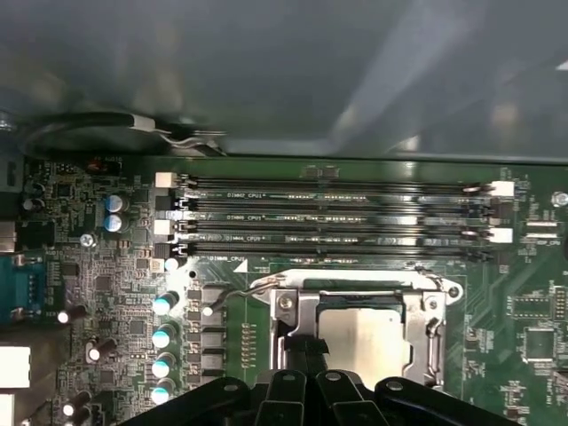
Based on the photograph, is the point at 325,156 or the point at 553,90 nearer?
the point at 553,90

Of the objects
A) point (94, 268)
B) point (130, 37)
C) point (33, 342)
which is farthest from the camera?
point (94, 268)

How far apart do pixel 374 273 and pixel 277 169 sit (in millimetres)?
69

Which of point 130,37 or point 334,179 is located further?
point 334,179

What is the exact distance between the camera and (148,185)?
16.9 centimetres

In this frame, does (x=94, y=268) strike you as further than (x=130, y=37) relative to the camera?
Yes

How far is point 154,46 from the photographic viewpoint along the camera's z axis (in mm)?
73

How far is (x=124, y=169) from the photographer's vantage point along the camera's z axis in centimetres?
16.9

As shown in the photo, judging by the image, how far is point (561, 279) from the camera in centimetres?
17.4

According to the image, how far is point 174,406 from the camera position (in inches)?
3.82

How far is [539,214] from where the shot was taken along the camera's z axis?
174 millimetres

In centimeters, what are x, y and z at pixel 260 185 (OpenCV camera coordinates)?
(-1.1, -1.5, 16.9)

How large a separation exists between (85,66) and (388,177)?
0.132 meters

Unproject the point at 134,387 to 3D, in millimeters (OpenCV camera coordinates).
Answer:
(-72, 83, 170)

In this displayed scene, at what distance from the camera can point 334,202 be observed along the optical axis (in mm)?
169

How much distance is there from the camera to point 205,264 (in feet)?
0.558

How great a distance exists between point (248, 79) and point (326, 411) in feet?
0.309

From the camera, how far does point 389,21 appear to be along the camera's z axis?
2.37 inches

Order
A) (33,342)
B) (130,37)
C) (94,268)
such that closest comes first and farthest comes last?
(130,37), (33,342), (94,268)

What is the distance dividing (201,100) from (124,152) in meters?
0.080

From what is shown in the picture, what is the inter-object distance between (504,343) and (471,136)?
112 mm

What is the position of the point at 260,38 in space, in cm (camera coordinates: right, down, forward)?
(-0.4, -3.5, 6.9)

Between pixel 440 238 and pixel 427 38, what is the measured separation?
0.125 m
